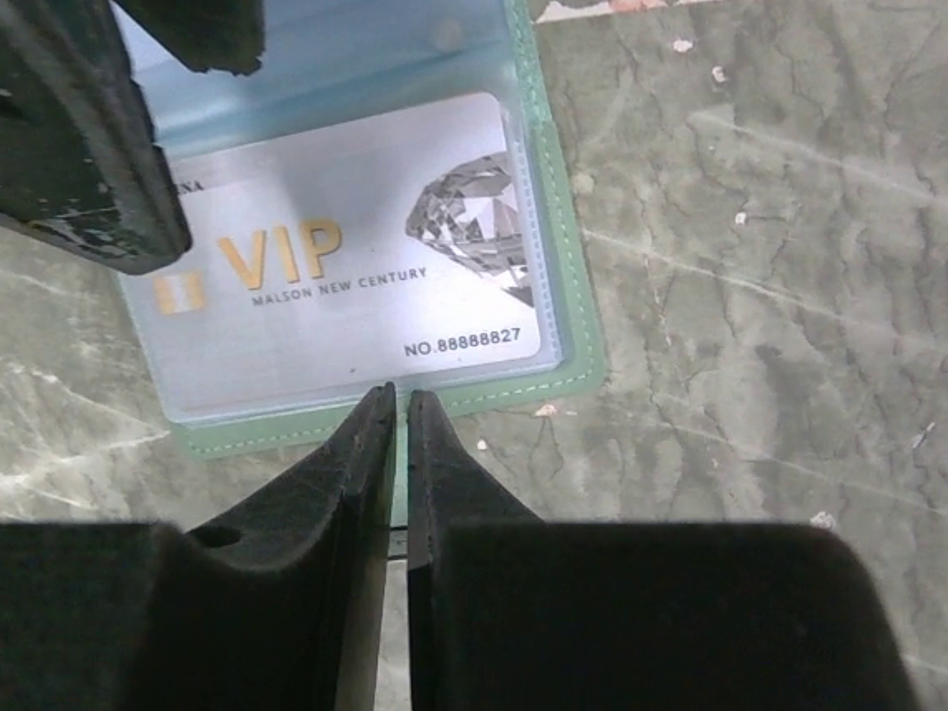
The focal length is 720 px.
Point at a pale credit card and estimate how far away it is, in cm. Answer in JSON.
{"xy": [353, 284], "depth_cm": 15.1}
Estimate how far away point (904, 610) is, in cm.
16.8
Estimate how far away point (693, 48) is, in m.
0.138
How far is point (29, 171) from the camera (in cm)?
8.5
